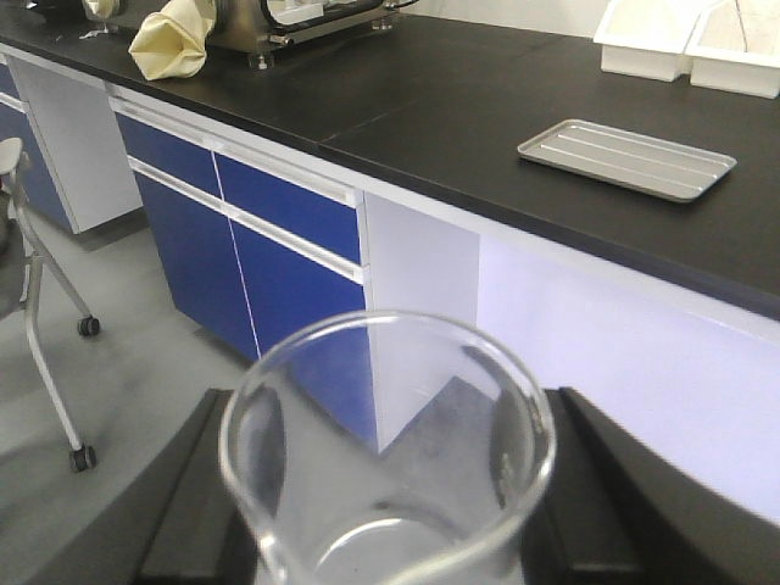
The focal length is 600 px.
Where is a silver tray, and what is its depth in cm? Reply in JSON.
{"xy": [673, 171], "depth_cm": 74.6}
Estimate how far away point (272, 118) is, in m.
0.994
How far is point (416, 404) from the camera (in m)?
0.121
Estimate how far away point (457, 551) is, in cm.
8.0
